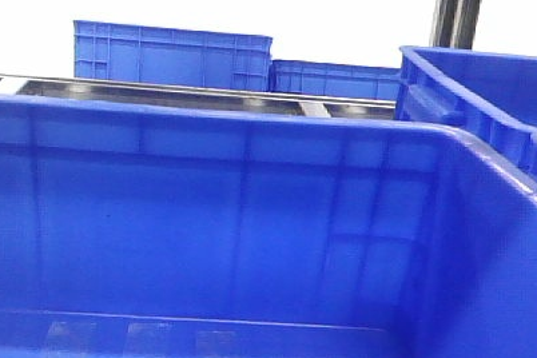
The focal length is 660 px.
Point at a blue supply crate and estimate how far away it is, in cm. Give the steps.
Location: (114, 51)
Opposite edges: (75, 48), (268, 64)
Apparent size = √((268 − 75)² + (64 − 48)²) = 194 px
True size ≈ 42.4 cm
Depth = focal length × true size / apparent size = 660 × 42.4 / 194 = 144.2 cm
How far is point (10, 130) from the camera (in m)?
0.420
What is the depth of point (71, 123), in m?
0.419
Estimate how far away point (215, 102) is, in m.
1.109
